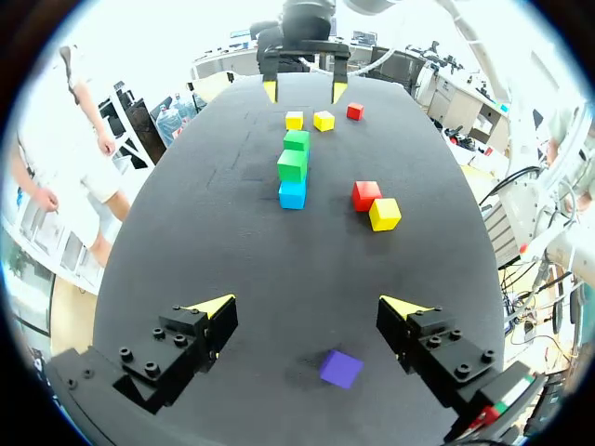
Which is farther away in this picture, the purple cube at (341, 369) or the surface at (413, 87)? surface at (413, 87)
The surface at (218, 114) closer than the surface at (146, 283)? no
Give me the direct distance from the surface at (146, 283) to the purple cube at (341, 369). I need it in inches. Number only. 10.7
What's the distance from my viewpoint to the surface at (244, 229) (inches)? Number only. 9.7
